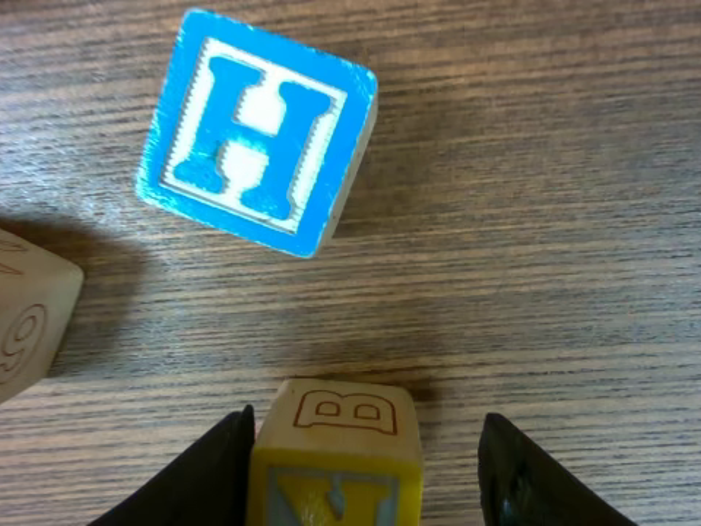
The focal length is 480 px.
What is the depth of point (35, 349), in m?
0.10
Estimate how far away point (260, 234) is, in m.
0.08
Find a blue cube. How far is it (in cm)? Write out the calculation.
Location: (265, 114)
Edge pixels: (223, 229), (289, 40)
Apparent size = √((289 - 223)² + (229 - 40)²) = 200 px
True size ≈ 3.1 cm
Distance from the camera = focal length × true size / apparent size = 480 × 3.1 / 200 = 7.4 cm
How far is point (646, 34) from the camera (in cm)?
10.0
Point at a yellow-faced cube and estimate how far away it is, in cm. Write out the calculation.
Location: (336, 455)
Edge pixels: (253, 452), (421, 452)
Apparent size = 421 - 253 = 168 px
True size ≈ 2.9 cm
Distance from the camera = focal length × true size / apparent size = 480 × 2.9 / 168 = 8.3 cm
